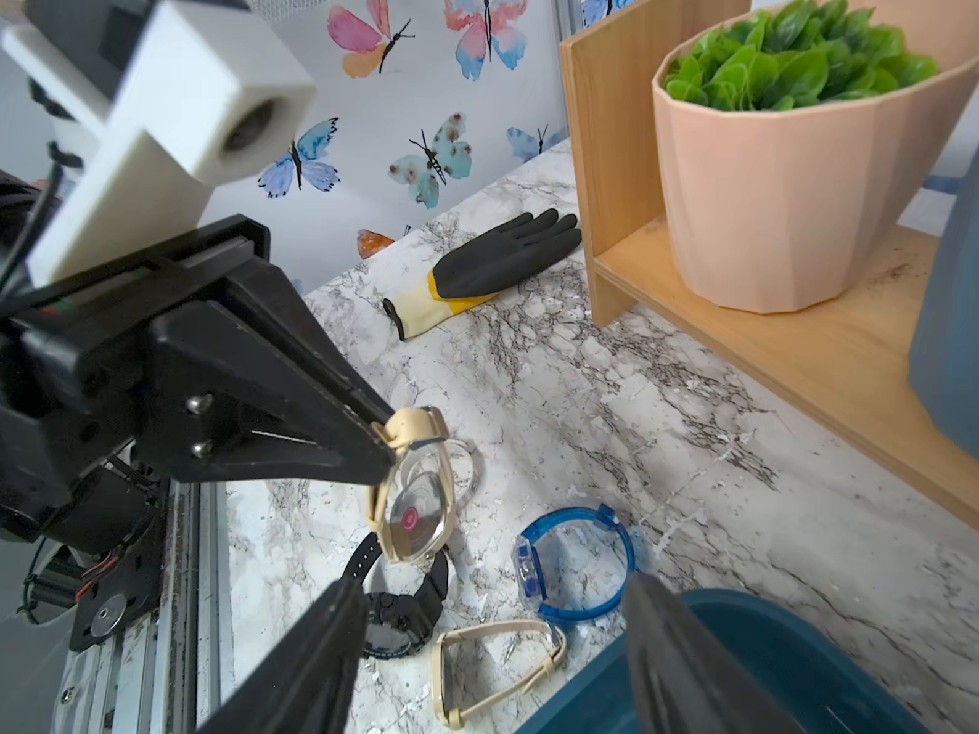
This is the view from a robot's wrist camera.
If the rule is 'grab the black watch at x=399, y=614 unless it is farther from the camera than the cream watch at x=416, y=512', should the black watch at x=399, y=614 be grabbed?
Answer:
no
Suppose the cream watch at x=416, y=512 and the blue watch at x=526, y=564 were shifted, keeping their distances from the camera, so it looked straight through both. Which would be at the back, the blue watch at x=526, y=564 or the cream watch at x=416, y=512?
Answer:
the blue watch
